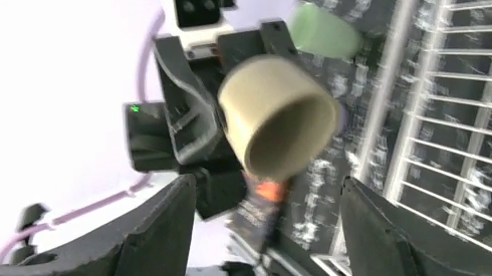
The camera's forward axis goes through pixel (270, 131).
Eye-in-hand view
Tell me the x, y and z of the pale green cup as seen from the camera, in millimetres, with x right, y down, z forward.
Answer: 76, -156, 617
